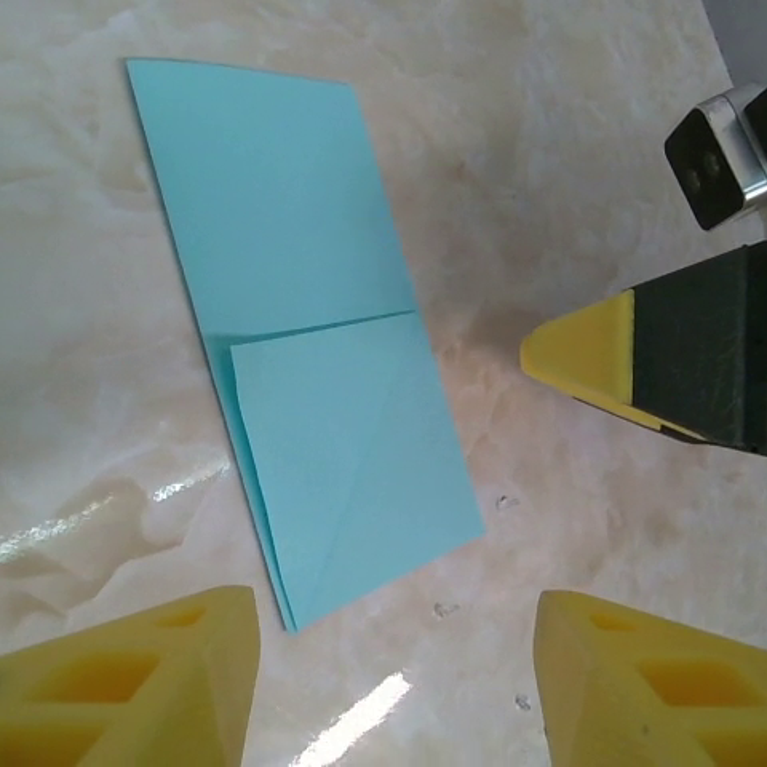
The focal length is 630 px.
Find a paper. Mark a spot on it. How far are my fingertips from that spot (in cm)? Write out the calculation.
Where the fingertips would meet: pixel (397, 618), depth: about 9.4 cm
Paper: pixel (266, 166), depth: about 22.8 cm
Forward = object depth - fingertip depth = 22.8 - 9.4 = 13.4 cm
Right of the fingertips: about -4.7 cm
Down from the fingertips: about -11.5 cm
Straight-line distance = sqrt(forward^2 + right^2 + down^2) = sqrt(13.4^2 + (-4.7)^2 + (-11.5)^2) = 18.3 cm
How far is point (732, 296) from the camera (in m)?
0.174
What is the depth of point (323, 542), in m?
0.212
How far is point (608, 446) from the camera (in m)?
0.319
